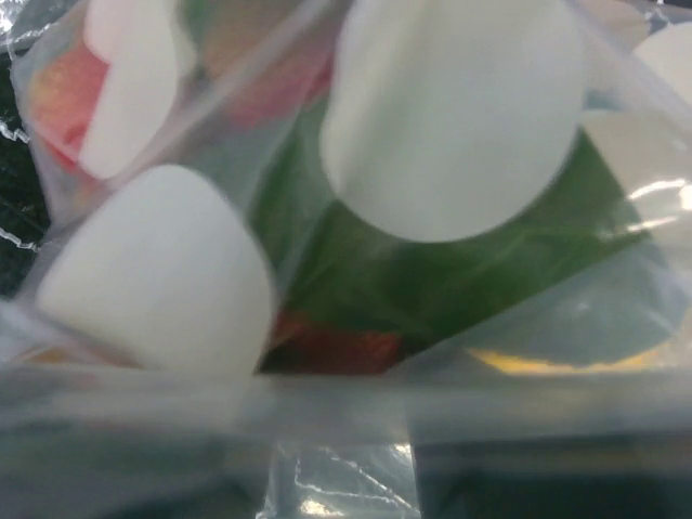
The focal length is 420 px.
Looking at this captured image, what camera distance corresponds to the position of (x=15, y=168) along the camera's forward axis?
0.143 metres

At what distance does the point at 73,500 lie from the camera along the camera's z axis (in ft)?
0.130

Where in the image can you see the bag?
(433, 130)

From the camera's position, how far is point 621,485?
35 mm

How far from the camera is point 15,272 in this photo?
152 mm

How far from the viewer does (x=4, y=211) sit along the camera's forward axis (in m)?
0.146
